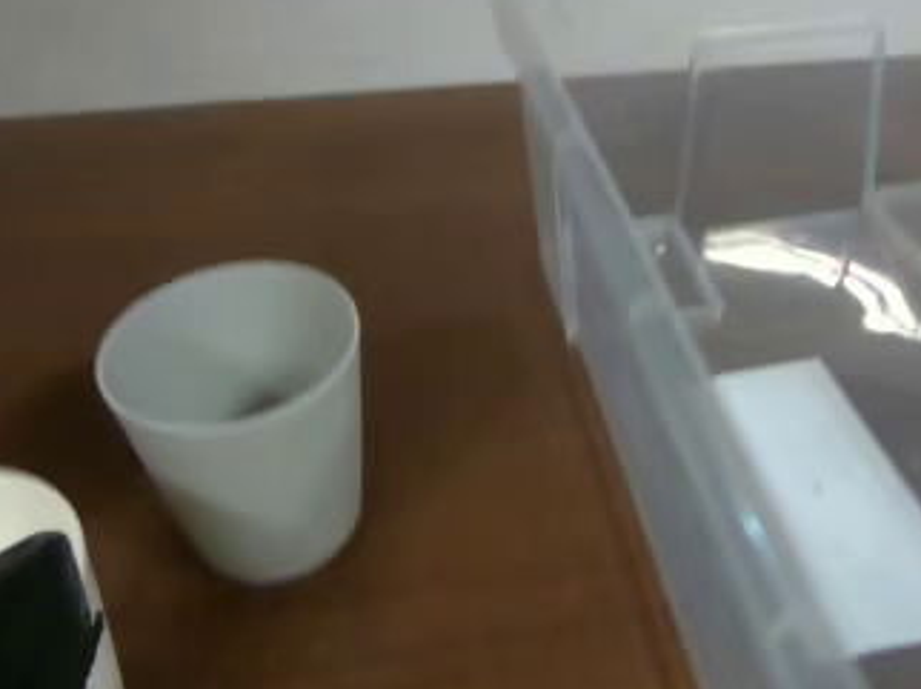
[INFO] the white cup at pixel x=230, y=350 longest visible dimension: 101 millimeters
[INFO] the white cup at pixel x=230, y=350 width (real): 66 millimeters
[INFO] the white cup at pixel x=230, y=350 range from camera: 320 millimeters
